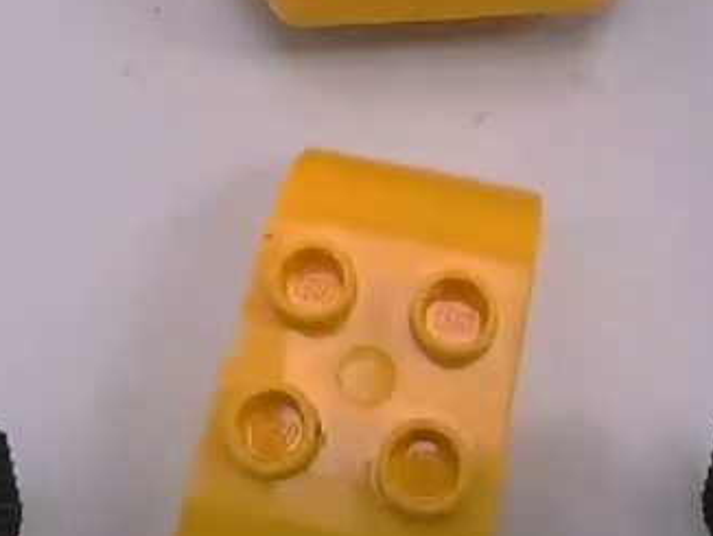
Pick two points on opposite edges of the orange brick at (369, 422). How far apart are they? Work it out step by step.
Physical span ≈ 3.1 cm
Endpoints: (218, 391), (504, 451)
Apparent span = √((504 - 218)² + (451 - 391)²) = 292 px
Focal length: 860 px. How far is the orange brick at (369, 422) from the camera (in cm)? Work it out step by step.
Distance from the camera = focal length · physical span / apparent span = 860 · 3.1 / 292 = 9.1 cm
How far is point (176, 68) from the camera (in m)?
0.136
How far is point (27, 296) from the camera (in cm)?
12.2
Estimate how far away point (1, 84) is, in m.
0.137
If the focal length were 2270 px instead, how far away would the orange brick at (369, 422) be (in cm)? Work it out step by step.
Distance from the camera = focal length · physical span / apparent span = 2270 · 3.1 / 292 = 24.1 cm
